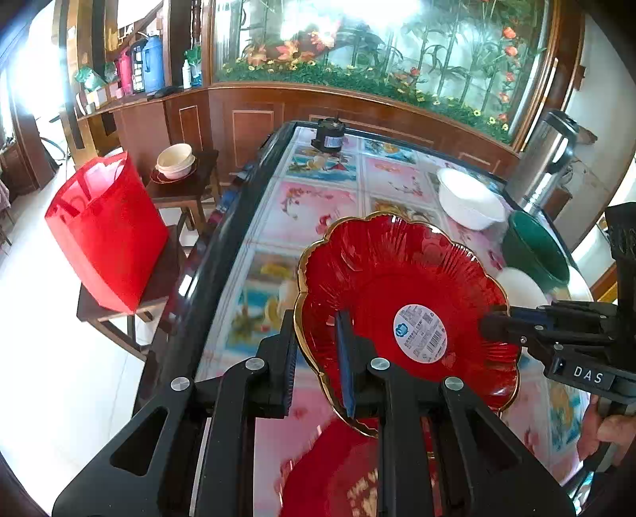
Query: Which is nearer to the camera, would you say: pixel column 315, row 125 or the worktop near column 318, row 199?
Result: The worktop near column 318, row 199 is in front.
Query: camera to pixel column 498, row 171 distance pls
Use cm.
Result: The camera is 113.4 cm from pixel column 498, row 171.
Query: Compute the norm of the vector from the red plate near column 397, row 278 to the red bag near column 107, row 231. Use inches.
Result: Straight line: 18.3 in.
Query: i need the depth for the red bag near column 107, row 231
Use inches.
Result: Depth: 12.7 in.
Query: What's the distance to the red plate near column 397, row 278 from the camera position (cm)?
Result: It's roughly 17.4 cm from the lens.
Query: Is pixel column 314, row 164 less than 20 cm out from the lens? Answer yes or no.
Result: No.
